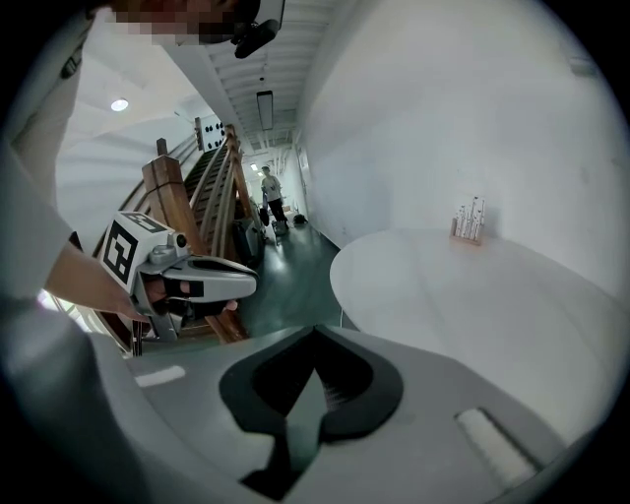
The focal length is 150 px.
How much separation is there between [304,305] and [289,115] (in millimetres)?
3351

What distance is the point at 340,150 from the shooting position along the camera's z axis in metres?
1.287

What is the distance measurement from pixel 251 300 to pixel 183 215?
1.141 metres

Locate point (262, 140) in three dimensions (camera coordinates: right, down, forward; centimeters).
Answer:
(-130.9, -276.6, 314.1)

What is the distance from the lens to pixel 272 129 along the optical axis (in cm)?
249.9

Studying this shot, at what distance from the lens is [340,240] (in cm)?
201.6

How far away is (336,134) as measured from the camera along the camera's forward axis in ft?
4.107

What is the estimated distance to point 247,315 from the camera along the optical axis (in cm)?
129.8

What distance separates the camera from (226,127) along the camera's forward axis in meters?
1.852

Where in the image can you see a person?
[270, 194]

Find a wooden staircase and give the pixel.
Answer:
(192, 196)

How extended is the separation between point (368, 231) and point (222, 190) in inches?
64.93

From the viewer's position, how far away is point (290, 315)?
1.269m

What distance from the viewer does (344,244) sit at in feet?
6.273

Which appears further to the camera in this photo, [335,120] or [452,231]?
[335,120]

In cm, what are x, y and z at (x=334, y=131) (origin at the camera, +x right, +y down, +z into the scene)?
(20.1, -119.8, 126.3)

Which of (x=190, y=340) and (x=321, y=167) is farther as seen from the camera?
(x=321, y=167)

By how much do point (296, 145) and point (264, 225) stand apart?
215.1 centimetres

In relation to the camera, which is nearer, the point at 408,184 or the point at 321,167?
the point at 408,184
